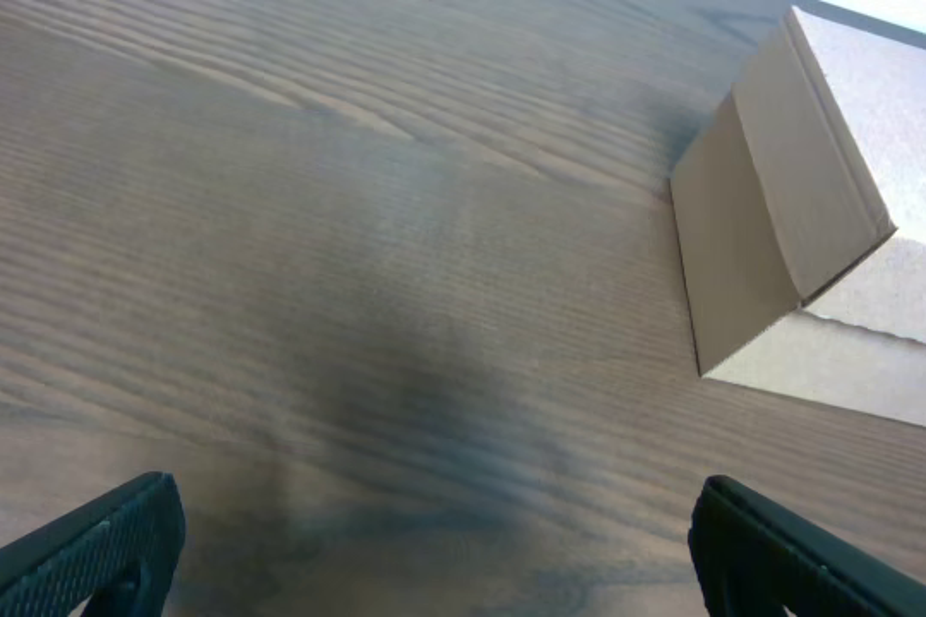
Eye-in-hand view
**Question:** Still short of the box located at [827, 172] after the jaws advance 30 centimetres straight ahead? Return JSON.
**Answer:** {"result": false}

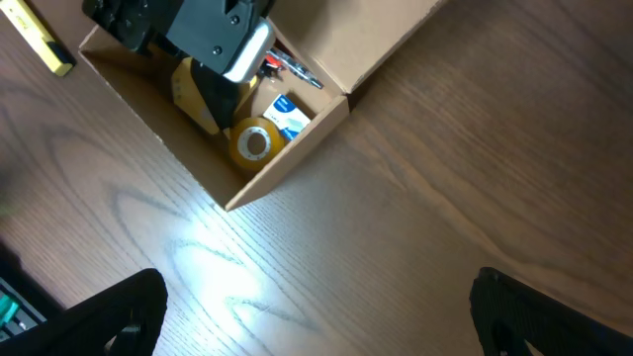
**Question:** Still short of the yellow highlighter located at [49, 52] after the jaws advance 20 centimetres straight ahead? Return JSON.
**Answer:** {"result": true}

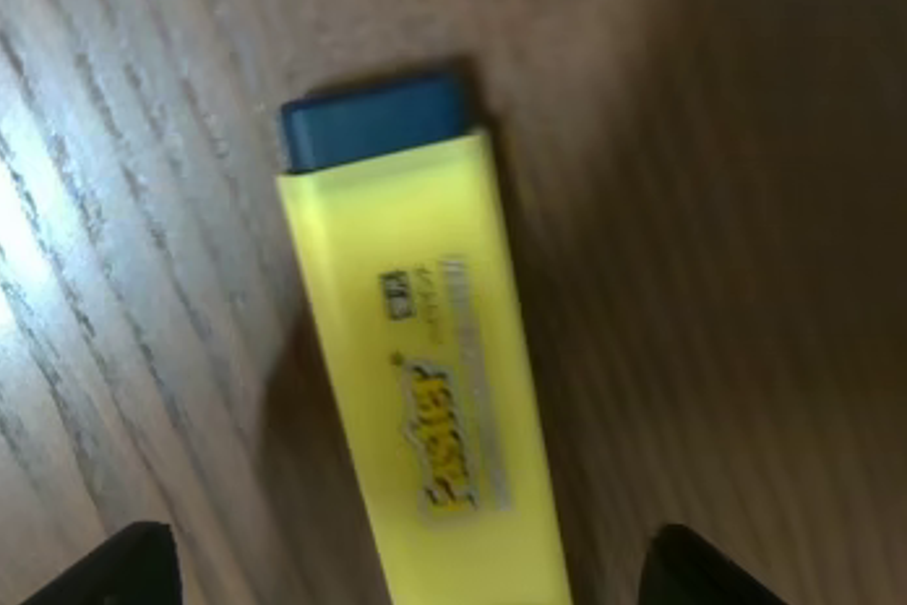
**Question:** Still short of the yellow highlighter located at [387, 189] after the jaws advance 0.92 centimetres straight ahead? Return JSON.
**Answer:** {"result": true}

